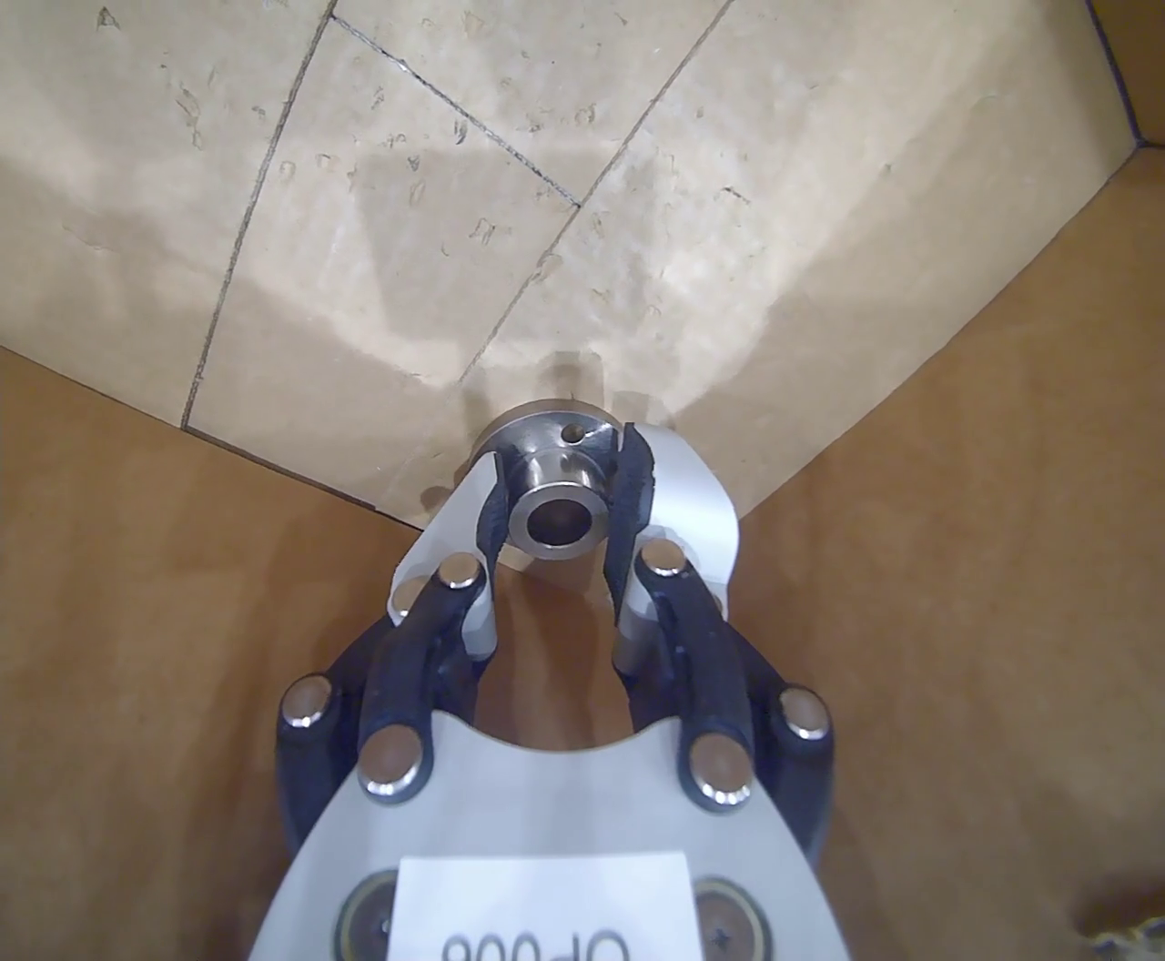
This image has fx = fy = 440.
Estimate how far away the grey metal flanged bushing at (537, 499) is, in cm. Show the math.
True size ≈ 4.7 cm
Opposite edges: (530, 555), (551, 399)
Apparent size = √((551 - 530)² + (555 - 399)²) = 157 px
Distance = focal length × true size / apparent size = 440 × 4.7 / 157 = 13.2 cm
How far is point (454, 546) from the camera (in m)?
0.097
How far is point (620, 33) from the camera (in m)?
0.081
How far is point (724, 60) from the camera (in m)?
0.084
